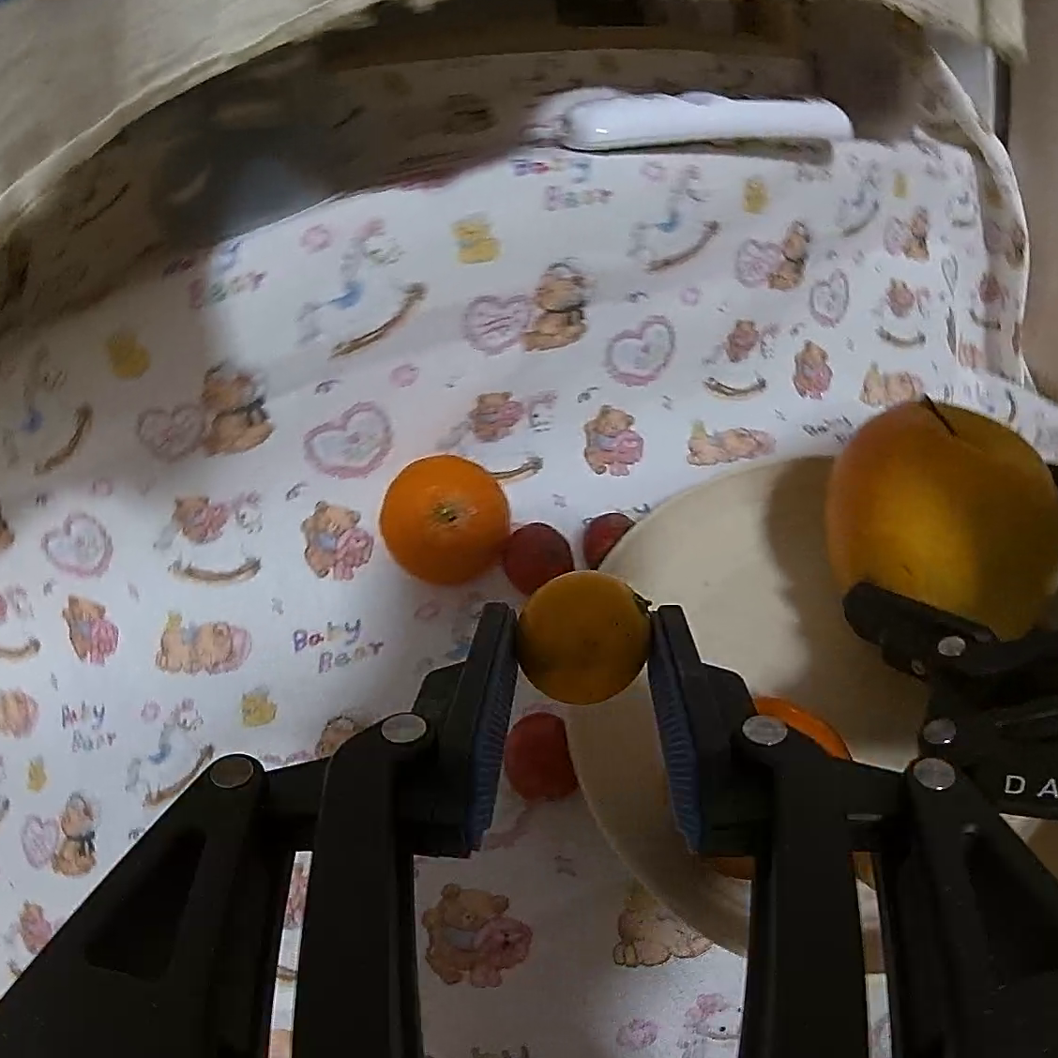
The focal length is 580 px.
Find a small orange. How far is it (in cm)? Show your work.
Location: (445, 516)
Edges: (383, 498), (505, 541)
Span in the image = √((505 − 383)² + (541 − 498)²) = 129 px
True span ≈ 4.9 cm
Distance = focal length × true span ÷ span in the image = 580 × 4.9 ÷ 129 = 22.0 cm
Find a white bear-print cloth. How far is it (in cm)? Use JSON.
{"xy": [122, 571], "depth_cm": 18.7}
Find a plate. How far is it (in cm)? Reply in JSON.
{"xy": [732, 550], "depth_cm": 20.9}
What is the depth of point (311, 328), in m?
0.181
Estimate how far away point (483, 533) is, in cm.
20.9
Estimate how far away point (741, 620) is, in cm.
19.1
